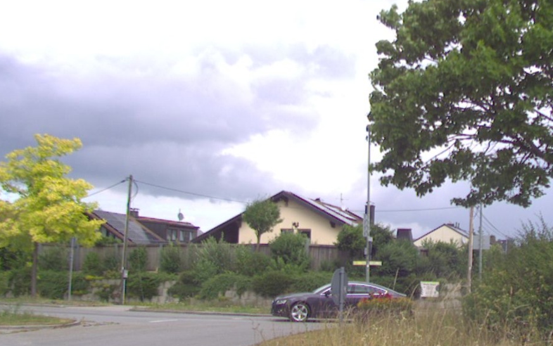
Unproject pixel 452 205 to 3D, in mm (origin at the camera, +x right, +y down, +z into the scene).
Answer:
(3723, 631, 12988)

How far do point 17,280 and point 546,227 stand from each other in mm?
36678

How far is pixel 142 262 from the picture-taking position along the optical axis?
36.7 metres

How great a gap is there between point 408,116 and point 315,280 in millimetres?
21400

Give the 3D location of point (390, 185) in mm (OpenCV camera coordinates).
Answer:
(2190, 229, 11970)

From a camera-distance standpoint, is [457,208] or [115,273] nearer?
[457,208]

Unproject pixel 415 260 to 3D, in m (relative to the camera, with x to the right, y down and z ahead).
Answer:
(7.04, 4.29, 31.33)

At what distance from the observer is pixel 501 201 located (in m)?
11.7

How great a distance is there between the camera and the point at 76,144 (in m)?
31.3

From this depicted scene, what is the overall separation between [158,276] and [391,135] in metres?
27.2

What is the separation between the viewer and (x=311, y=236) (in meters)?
50.9

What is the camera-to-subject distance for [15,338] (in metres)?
16.6

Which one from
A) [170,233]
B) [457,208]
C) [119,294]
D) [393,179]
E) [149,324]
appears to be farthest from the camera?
[170,233]

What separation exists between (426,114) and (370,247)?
22509mm

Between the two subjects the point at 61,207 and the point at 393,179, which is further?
the point at 61,207

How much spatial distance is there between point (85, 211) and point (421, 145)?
22732 millimetres

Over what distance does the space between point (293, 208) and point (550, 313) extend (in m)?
45.0

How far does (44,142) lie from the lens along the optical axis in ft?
104

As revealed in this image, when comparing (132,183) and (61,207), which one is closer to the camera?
(61,207)

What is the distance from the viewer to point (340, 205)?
5923 cm

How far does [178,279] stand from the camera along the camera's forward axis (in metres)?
33.3

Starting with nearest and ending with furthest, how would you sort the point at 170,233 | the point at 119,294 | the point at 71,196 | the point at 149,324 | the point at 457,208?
the point at 457,208
the point at 149,324
the point at 71,196
the point at 119,294
the point at 170,233

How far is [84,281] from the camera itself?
37640mm
